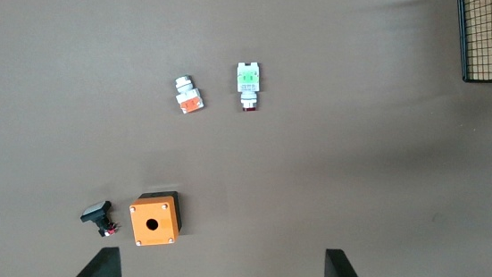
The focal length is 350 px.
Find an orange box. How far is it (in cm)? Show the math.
Location: (155, 212)
Edges: (153, 193), (157, 244)
Span in the image = √((157 − 153)² + (244 − 193)²) = 51 px
Actual span ≈ 9.1 cm
Depth = focal length × actual span ÷ span in the image = 350 × 9.1 ÷ 51 = 62.5 cm
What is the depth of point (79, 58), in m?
0.622
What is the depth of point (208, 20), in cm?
60.3
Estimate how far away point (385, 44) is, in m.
0.600
